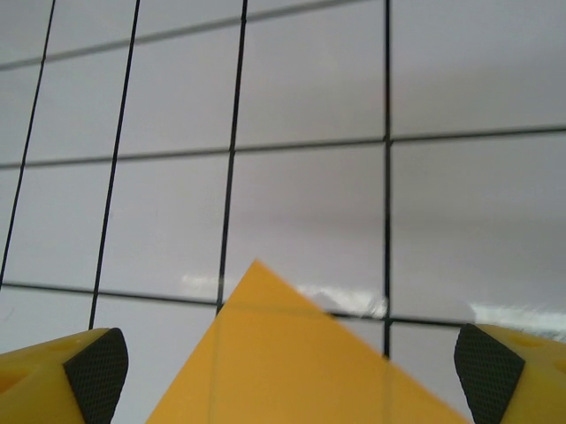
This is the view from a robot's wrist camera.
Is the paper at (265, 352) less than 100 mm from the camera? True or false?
false
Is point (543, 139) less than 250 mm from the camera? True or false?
true
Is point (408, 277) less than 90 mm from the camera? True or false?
false
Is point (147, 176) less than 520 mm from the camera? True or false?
true
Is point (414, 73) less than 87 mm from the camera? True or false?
false
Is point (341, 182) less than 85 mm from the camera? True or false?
false
